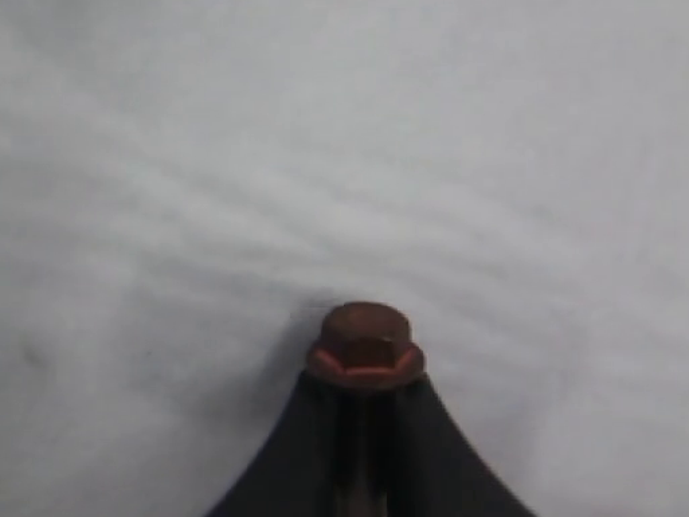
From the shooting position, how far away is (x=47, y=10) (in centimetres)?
10.2

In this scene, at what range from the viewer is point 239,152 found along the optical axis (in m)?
0.116

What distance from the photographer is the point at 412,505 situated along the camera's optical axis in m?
0.073

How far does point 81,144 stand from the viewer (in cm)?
10.9

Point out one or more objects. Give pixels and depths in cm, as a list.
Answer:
- rusty bolt (365, 341): 10.7 cm

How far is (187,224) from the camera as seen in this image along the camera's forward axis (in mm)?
116

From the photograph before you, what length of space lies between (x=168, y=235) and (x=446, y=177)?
5.4 cm

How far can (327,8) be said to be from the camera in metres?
0.114

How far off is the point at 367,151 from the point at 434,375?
1.93 inches

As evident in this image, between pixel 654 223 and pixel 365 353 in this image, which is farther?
pixel 654 223

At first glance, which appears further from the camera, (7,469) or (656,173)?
(656,173)

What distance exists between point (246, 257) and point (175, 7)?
0.045 meters

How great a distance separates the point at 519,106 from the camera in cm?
12.8

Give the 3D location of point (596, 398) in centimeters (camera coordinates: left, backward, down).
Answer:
(-5.7, -14.9, 3.1)

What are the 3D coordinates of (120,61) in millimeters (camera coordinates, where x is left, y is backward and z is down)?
(37, -107, -33)

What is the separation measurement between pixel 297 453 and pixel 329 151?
2.28 inches

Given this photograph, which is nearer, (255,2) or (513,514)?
(513,514)

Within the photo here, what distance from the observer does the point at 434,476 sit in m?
0.077
